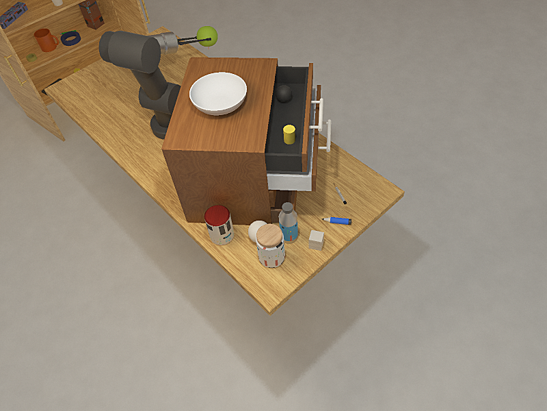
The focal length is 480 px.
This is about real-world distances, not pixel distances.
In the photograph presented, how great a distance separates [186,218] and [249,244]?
218 millimetres

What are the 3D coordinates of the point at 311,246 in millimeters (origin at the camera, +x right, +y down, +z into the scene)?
(111, 119, 1414)

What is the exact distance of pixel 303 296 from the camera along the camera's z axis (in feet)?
6.714

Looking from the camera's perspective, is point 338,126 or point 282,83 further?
point 338,126

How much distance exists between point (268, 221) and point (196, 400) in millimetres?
817

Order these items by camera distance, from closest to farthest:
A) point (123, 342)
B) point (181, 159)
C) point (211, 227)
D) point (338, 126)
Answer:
point (181, 159) → point (211, 227) → point (123, 342) → point (338, 126)

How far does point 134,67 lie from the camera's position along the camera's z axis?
1428 mm

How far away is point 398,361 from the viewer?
1863mm

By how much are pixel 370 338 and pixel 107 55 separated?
4.691ft

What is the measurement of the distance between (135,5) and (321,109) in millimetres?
1627

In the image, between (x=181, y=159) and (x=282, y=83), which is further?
(x=282, y=83)

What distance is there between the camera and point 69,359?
1942 millimetres

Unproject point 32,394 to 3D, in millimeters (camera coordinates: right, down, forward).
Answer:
(-930, 727, 1867)

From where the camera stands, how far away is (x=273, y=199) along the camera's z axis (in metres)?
1.389

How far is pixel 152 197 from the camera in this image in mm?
1595

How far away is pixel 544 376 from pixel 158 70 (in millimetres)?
1753

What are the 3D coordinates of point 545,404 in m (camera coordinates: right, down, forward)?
(0.980, 0.715, 1.742)

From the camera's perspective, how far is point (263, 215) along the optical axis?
1.438 metres

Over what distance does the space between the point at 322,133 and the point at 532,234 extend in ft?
3.695

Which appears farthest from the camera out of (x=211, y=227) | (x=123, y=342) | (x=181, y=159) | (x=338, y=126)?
(x=338, y=126)

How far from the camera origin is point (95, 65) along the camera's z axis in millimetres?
2012

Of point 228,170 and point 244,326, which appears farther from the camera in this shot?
point 244,326

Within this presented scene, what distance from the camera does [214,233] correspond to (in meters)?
1.400
